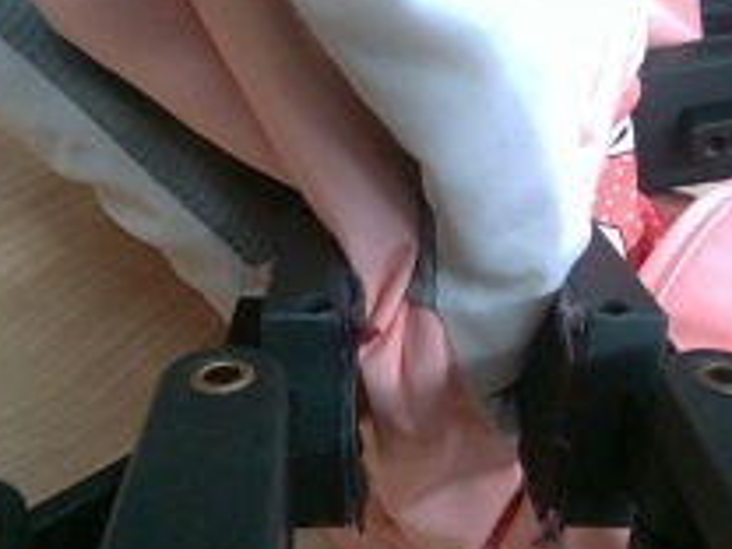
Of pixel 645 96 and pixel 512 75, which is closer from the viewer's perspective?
pixel 512 75

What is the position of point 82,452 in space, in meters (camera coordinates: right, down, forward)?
(-0.054, 0.033, 0.146)

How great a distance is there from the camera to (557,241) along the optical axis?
0.082 m

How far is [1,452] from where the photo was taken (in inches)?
5.46

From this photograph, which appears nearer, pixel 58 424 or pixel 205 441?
pixel 205 441

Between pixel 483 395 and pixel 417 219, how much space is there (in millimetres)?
24

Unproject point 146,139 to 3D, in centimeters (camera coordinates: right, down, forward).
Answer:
(-2.9, -1.8, 10.1)

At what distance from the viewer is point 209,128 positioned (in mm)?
93

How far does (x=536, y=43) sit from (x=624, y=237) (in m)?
0.039

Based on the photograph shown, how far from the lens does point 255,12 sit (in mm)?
79

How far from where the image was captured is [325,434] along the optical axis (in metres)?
0.082

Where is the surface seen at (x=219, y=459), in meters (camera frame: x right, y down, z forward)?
(-0.012, 0.015, 0.062)

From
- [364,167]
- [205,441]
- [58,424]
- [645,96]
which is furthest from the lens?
[58,424]

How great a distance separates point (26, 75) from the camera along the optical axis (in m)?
0.097

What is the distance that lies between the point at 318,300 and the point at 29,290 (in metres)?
0.093

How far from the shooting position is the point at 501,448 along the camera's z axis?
97mm

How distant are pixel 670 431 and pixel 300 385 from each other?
0.036 m

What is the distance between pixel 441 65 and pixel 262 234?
51 mm

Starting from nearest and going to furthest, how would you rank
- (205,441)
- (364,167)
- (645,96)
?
1. (205,441)
2. (364,167)
3. (645,96)

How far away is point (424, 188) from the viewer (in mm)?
79

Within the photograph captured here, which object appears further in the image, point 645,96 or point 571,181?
point 645,96

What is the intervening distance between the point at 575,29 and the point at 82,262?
11.5cm

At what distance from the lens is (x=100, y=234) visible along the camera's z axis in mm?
162
